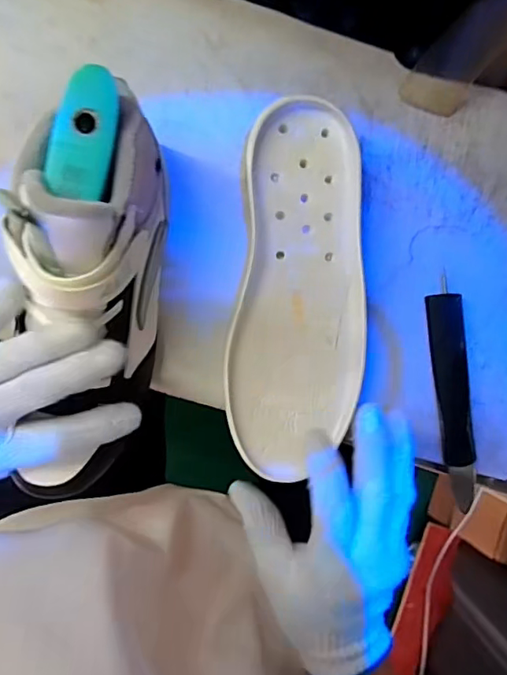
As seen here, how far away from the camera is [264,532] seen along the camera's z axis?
38.0 cm

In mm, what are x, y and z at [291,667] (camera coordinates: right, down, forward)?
(28, 244, 398)

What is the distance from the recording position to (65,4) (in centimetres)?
39.8

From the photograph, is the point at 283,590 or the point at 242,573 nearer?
the point at 283,590

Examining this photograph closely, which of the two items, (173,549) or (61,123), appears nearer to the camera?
(61,123)

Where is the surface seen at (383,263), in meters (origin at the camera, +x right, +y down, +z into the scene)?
(0.102, -0.058, 0.423)

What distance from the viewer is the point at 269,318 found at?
1.295 feet

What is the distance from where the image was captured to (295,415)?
39.7 cm

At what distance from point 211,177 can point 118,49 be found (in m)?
0.115

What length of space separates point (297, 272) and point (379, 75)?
0.561ft

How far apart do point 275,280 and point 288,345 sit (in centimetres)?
4.9

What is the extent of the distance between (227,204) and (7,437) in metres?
0.226

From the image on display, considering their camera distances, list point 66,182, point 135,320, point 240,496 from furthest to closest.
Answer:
point 240,496 > point 135,320 > point 66,182

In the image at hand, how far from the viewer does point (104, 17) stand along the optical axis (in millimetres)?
401

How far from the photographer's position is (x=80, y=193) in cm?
28.3

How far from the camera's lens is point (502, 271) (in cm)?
43.0

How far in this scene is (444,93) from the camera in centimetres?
41.3

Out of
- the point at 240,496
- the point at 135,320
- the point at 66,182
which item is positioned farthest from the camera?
the point at 240,496

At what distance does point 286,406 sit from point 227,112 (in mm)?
227

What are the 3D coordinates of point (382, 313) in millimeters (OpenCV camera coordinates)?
(101, -19, 422)

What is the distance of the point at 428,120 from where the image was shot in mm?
422

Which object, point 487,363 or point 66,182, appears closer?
point 66,182

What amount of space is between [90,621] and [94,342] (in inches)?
5.84
